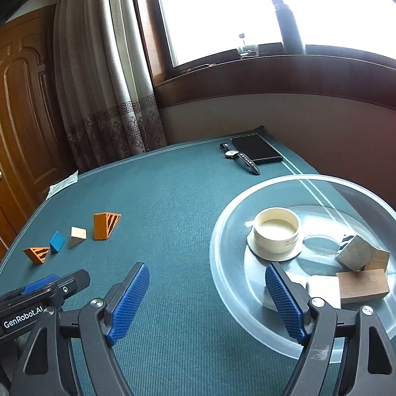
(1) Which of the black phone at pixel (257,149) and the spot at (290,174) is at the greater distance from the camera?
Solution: The black phone at pixel (257,149)
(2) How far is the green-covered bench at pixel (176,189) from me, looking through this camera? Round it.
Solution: Around 33 centimeters
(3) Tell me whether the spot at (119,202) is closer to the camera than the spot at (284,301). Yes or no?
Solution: No
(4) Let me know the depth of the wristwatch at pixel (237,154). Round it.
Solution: Around 36 centimeters
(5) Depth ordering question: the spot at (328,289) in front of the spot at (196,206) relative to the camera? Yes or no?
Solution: Yes
